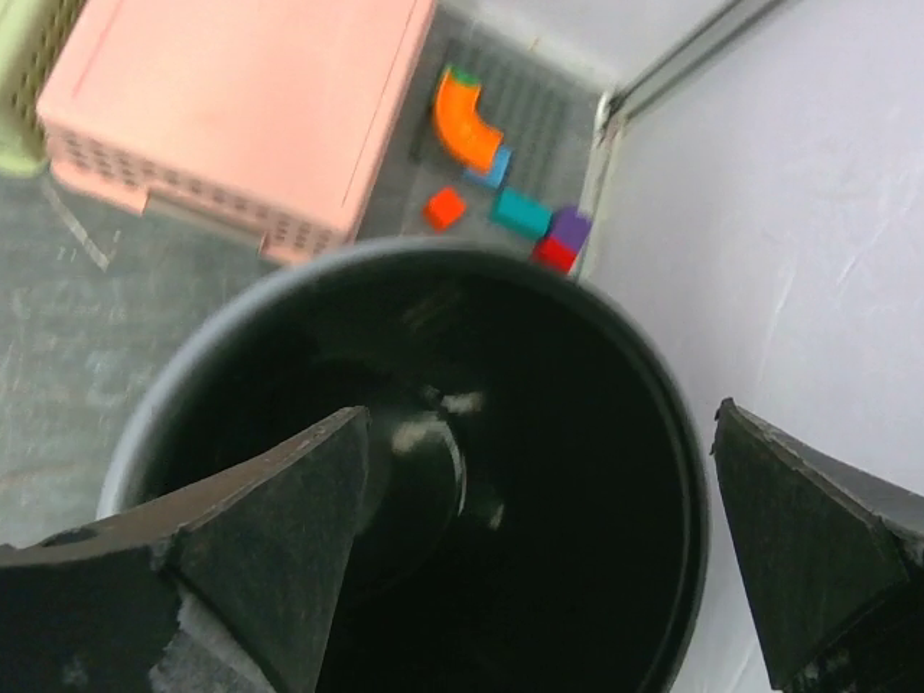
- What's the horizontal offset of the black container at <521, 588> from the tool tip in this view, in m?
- 0.014 m left
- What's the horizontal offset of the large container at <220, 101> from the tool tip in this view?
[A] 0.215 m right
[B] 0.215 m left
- [B]
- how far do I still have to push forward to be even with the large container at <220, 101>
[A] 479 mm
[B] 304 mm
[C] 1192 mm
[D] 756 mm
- [B]
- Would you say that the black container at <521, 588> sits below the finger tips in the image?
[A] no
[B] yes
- [B]
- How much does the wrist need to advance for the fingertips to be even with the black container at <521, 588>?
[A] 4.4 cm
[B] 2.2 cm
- [A]
